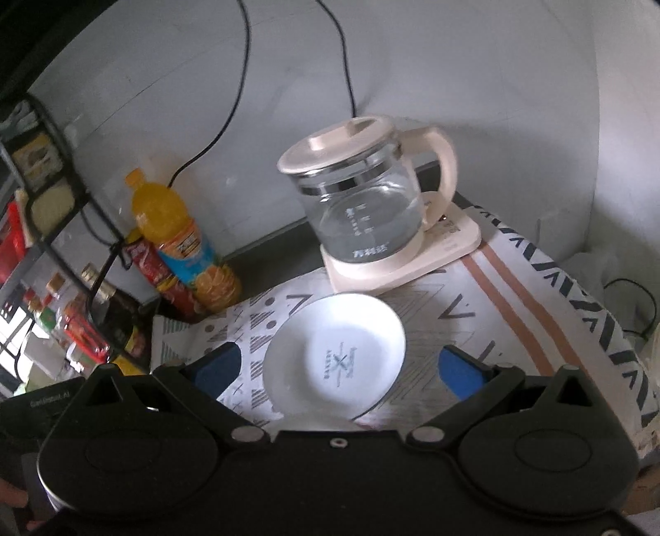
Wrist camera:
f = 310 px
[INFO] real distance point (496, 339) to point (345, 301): 194 mm.
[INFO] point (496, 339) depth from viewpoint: 304 mm.
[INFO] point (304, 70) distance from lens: 394 mm.
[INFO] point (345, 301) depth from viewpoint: 395 mm.
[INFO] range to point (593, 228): 759 mm.
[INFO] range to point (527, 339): 285 mm.
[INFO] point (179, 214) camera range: 417 mm.
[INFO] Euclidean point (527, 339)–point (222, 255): 523 mm.
